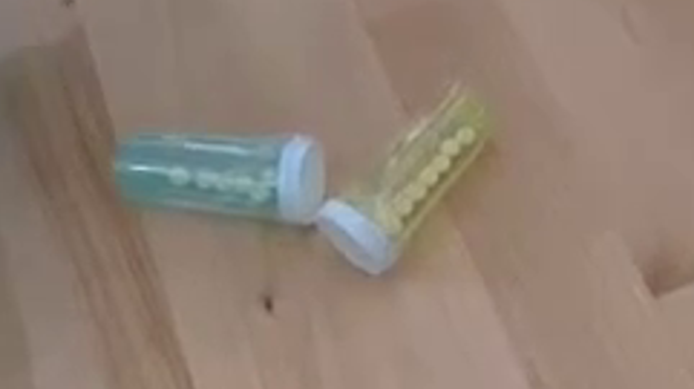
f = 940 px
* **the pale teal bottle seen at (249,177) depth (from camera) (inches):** 11.3
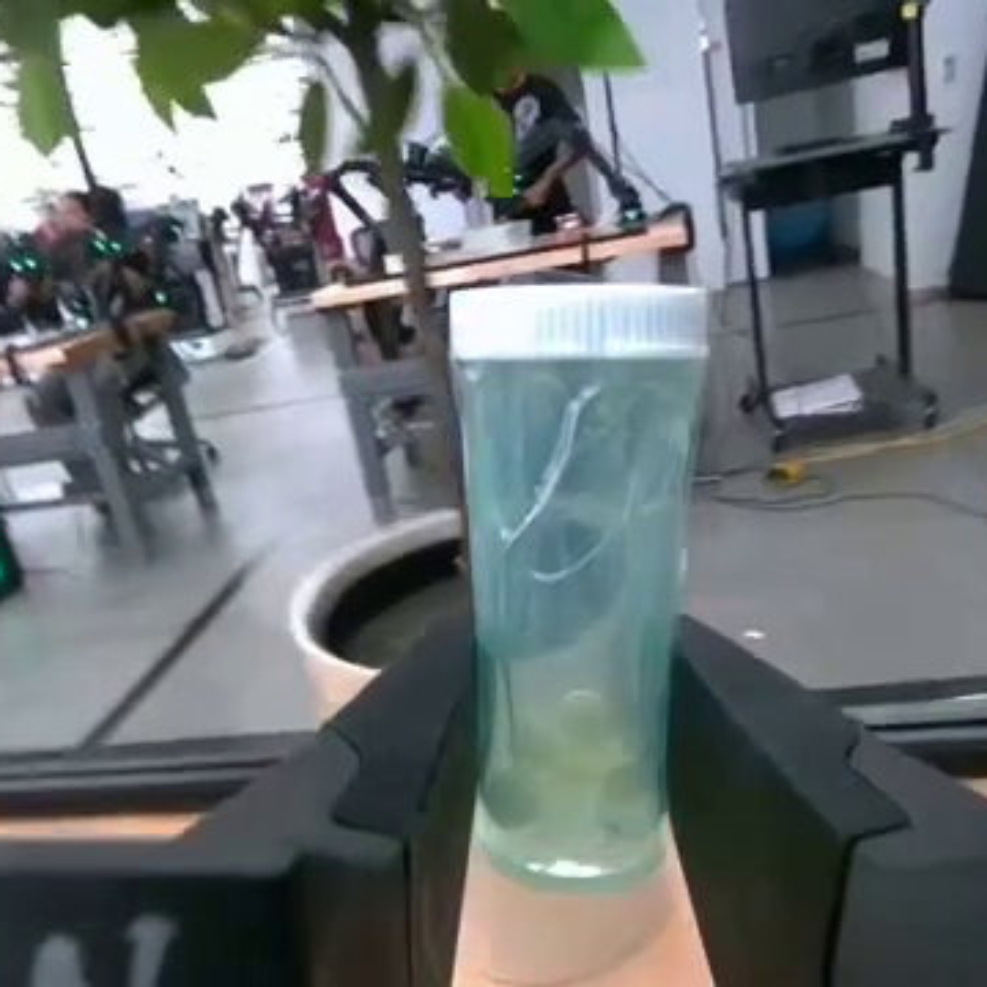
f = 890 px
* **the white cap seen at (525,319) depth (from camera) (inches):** 3.2
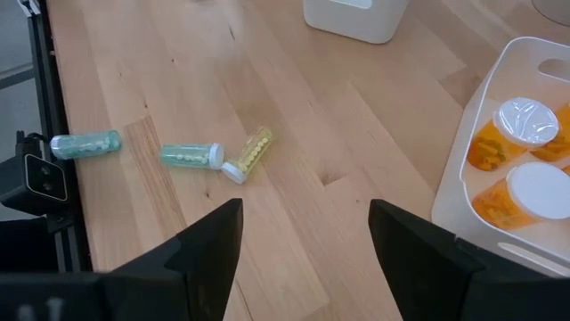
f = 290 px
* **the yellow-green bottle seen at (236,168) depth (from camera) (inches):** 11.3
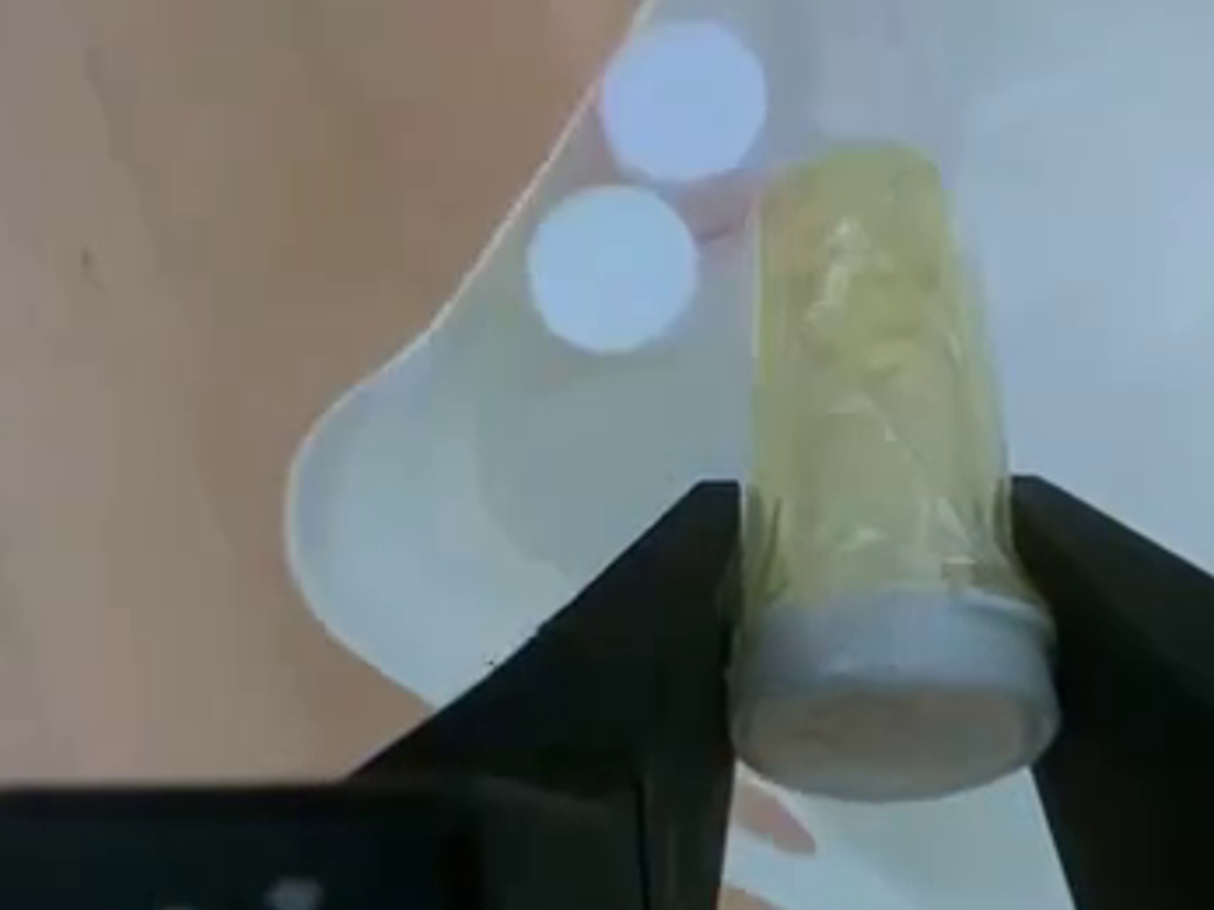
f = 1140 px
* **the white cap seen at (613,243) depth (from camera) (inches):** 7.0
